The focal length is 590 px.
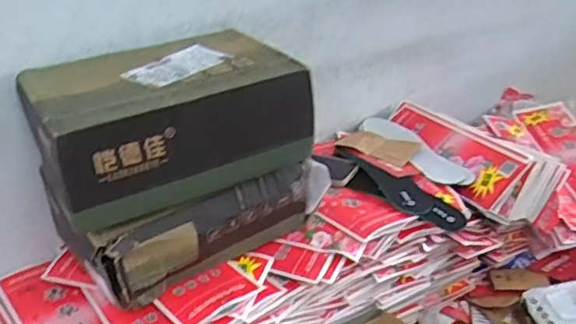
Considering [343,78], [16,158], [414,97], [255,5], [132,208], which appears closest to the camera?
[132,208]

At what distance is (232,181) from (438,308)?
484mm

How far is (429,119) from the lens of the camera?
3.794 ft

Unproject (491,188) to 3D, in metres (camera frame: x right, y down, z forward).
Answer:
(0.347, 0.046, 1.014)

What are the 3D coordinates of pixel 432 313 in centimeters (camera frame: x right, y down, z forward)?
(24.7, 25.9, 101.6)

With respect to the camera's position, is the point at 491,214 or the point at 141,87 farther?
the point at 491,214

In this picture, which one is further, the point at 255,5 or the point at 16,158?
the point at 255,5

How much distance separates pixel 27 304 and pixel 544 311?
81.2 centimetres

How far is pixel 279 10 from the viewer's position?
3.158 feet

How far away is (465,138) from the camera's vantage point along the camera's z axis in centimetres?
110.7

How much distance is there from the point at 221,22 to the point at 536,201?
670 millimetres

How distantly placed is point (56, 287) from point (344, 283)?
1.329ft

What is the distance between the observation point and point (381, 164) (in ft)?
3.410

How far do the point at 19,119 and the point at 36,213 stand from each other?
0.141 metres

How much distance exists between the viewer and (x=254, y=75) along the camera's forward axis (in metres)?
0.718

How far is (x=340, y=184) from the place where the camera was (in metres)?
0.992

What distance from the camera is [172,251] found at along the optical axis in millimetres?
720

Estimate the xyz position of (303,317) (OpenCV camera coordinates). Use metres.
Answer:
(0.021, 0.218, 0.834)

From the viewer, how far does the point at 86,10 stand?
2.546ft

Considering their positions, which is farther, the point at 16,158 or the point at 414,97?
the point at 414,97

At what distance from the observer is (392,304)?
3.118 ft

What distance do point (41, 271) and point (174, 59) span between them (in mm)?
371

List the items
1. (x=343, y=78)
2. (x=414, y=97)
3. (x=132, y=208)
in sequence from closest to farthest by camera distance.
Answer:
(x=132, y=208), (x=343, y=78), (x=414, y=97)
